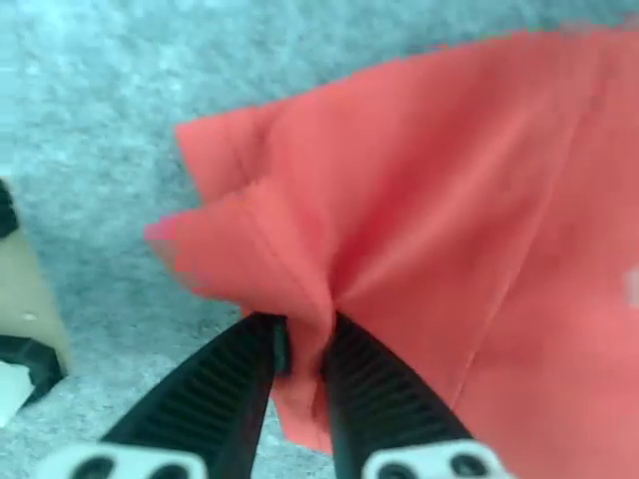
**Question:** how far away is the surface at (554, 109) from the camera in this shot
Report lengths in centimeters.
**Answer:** I'd estimate 10 centimeters.

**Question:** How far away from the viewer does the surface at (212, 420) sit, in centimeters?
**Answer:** Roughly 9 centimeters from the viewpoint.

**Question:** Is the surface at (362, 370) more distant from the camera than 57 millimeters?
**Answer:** Yes

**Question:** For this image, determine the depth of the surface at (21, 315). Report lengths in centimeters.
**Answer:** I'd estimate 13 centimeters.

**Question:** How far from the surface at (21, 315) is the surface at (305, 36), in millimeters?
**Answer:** About 115 millimeters, straight-line.

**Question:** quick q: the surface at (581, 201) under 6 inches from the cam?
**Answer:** Yes

